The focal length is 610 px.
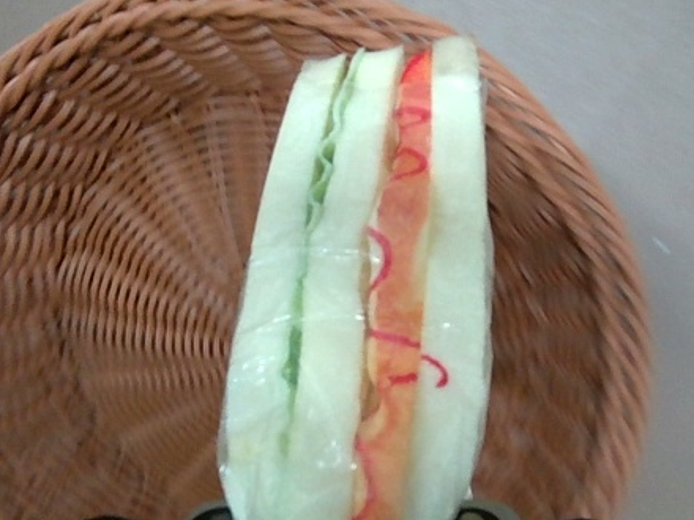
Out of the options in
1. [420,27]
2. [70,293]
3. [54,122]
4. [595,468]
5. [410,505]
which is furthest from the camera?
[70,293]

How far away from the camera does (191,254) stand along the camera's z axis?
27.5cm

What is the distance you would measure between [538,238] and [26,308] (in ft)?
0.740

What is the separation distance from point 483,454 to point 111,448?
0.180m

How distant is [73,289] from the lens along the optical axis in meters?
0.292

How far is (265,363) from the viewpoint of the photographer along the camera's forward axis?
0.123 meters

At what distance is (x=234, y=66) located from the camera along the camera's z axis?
23.6cm

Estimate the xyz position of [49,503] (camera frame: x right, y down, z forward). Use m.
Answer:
(-0.135, 0.112, 0.292)

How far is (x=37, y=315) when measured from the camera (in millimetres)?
292

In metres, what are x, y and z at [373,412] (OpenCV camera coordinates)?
(0.005, 0.029, 0.115)

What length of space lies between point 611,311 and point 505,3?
12.9cm

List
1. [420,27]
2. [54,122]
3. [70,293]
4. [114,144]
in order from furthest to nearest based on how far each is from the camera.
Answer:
[70,293] > [114,144] > [54,122] > [420,27]

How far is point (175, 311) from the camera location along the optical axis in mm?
286

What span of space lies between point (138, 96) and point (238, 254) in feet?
0.242

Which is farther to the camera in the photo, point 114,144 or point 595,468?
point 114,144

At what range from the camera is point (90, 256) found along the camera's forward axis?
0.288m

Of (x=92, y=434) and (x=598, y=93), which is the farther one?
(x=92, y=434)

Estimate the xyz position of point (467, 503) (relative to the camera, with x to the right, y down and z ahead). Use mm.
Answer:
(24, 49, 120)

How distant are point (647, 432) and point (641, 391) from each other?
8.0cm

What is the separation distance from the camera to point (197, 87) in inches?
9.78

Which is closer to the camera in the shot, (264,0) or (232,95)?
(264,0)

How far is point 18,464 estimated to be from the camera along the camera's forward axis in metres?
0.289

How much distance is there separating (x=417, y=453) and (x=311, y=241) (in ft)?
0.162
